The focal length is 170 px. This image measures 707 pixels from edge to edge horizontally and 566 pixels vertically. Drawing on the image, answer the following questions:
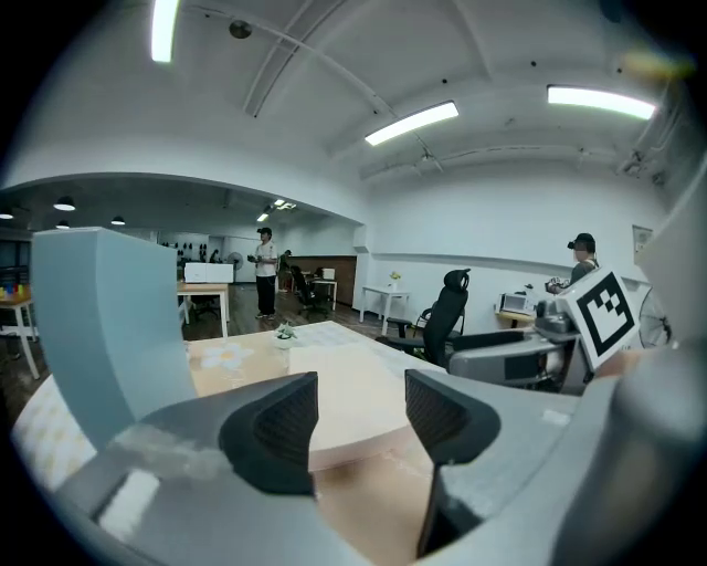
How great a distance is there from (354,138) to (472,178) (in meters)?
2.021

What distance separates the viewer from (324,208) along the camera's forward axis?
2.820 m

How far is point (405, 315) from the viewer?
3.089 m

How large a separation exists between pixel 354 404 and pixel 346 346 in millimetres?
239

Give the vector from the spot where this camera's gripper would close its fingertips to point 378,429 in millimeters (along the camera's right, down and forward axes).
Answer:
(22, 167, 105)

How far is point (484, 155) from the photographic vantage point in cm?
179.4

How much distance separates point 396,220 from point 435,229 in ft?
2.806

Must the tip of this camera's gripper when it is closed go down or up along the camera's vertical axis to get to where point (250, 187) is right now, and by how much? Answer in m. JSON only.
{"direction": "up", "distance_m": 1.491}

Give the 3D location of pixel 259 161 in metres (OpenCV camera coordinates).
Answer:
(-1.478, -1.870, 1.904)

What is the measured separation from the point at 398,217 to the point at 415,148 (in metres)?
1.307

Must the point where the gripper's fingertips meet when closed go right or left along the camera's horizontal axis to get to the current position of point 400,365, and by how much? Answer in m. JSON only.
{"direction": "right", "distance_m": 0.132}

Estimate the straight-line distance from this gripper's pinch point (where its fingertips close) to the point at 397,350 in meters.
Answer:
0.578

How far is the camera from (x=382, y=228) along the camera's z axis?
133.23 inches

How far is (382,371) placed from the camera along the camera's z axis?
385 mm

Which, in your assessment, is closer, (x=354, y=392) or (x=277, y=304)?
(x=354, y=392)

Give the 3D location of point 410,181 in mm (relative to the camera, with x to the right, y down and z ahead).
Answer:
(997, -2077, 2861)

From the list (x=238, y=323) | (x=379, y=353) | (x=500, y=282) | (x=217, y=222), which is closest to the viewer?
(x=379, y=353)

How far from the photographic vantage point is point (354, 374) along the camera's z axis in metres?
0.364

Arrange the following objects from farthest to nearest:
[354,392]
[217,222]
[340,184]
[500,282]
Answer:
[217,222] → [340,184] → [500,282] → [354,392]

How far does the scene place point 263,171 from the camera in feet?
6.530

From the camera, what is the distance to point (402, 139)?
2164 millimetres

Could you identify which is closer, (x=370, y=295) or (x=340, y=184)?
(x=340, y=184)

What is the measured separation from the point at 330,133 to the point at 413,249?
2570 mm

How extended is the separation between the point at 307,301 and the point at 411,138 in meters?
3.410

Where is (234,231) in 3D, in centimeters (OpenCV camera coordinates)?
(-460.1, -210.3, 518.3)

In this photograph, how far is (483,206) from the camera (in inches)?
80.59
